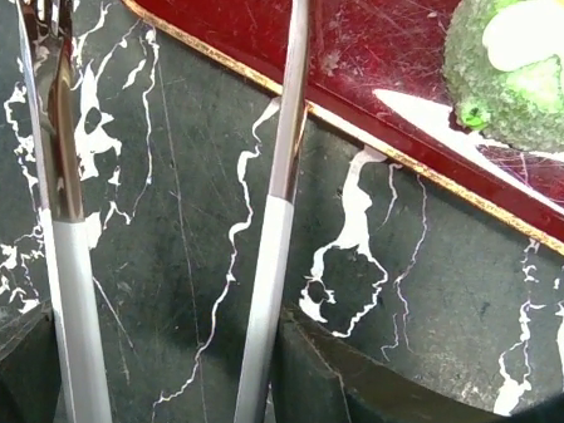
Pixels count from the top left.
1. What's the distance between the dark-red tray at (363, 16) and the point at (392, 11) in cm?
0.8 cm
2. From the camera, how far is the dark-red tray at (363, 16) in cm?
17.2 cm
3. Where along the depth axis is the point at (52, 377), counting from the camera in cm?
12.1 cm
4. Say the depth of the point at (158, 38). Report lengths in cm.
18.6 cm
